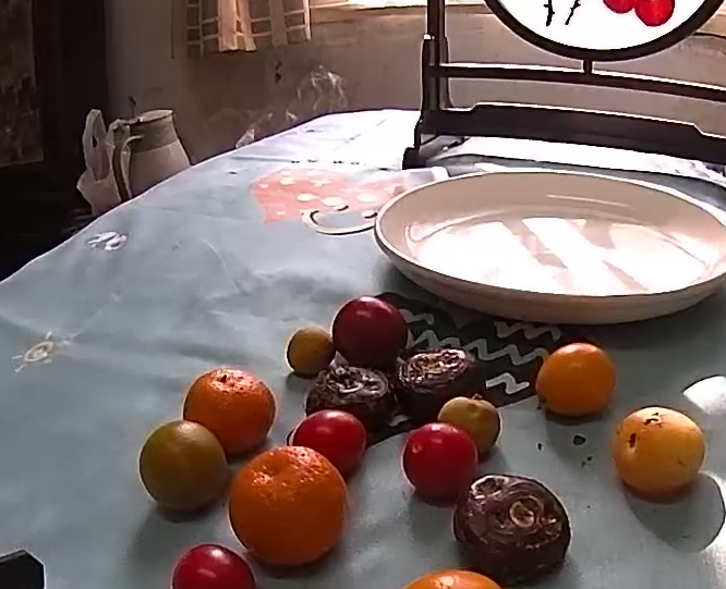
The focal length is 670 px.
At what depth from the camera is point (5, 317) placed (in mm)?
497

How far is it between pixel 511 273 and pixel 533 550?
0.837 feet

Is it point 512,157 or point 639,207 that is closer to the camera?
point 639,207

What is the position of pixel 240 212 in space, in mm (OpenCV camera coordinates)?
(-114, -78, 612)

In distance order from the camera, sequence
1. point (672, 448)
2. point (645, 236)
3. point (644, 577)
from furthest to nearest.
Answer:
point (645, 236) → point (672, 448) → point (644, 577)

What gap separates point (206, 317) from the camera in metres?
0.447

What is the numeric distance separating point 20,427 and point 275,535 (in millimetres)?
218

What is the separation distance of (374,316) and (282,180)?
35.4cm

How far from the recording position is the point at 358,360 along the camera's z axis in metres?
0.361

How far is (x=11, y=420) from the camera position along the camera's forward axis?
367mm

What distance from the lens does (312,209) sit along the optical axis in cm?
61.0

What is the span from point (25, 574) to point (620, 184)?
1.696 feet

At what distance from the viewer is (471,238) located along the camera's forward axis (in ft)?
1.656

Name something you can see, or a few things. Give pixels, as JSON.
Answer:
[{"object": "white plate", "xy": [403, 252]}]

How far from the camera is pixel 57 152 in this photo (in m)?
1.654

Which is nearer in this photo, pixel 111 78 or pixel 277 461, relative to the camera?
pixel 277 461

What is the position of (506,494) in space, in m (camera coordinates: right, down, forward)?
(0.052, 0.074, 0.235)

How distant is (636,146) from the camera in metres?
0.683
